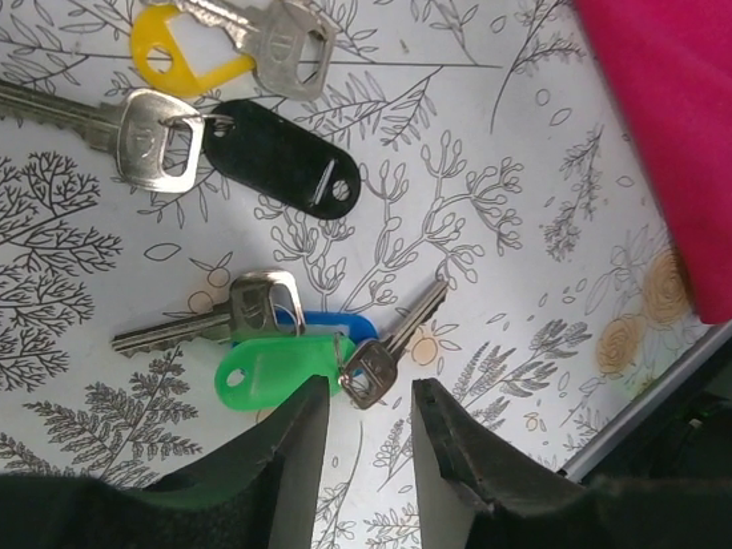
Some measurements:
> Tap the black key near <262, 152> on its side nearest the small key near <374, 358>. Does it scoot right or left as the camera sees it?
Left
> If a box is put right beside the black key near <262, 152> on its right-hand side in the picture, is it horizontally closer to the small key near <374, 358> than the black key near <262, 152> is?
Yes
